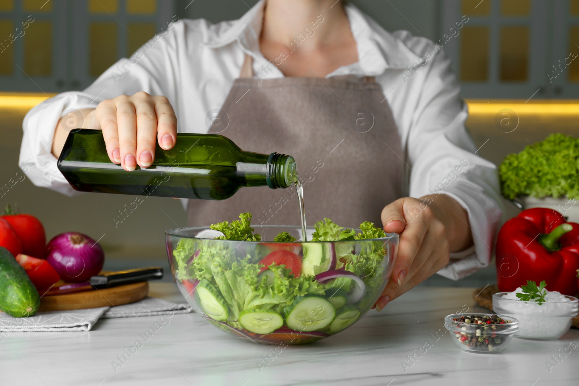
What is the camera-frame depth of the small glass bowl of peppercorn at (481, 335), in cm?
69.7
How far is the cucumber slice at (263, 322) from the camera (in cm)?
63.5
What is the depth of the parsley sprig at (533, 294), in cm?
78.8
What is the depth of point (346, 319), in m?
0.66
